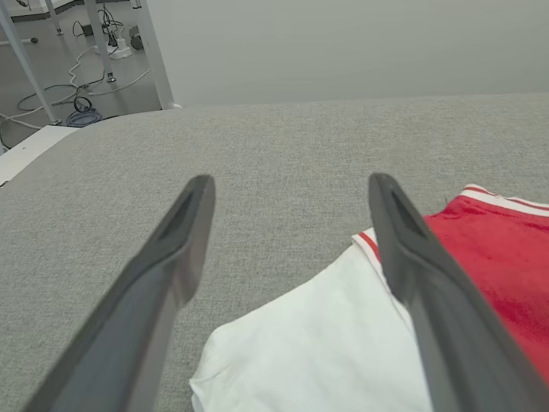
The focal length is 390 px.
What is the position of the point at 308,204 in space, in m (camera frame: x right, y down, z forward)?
(0.025, -0.002, 0.281)

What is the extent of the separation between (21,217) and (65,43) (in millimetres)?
2237

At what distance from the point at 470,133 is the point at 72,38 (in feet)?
8.117

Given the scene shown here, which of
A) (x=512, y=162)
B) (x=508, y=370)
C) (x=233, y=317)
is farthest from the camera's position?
(x=512, y=162)

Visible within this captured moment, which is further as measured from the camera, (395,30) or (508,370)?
(395,30)

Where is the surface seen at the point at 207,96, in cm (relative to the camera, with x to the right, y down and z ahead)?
(-12.7, -20.8, 71.5)

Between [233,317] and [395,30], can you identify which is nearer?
[233,317]

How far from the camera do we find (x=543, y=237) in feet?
0.742

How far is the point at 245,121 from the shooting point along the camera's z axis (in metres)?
0.401

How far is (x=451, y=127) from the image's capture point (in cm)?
34.3

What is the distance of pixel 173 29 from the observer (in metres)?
0.635

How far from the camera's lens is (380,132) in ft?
1.144

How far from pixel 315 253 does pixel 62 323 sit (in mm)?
156

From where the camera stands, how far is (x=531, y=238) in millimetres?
225

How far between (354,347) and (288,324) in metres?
0.035

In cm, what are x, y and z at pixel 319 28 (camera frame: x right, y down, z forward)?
(7.2, -28.7, 59.8)

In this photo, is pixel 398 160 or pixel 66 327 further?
pixel 398 160

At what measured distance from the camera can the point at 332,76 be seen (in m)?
0.652

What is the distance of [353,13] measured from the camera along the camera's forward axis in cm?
57.4

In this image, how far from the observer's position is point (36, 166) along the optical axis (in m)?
0.407

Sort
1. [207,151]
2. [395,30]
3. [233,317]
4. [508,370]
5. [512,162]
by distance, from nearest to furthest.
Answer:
[508,370] → [233,317] → [512,162] → [207,151] → [395,30]

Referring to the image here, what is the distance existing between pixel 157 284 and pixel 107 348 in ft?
0.048

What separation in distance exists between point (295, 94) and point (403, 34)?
0.671 feet
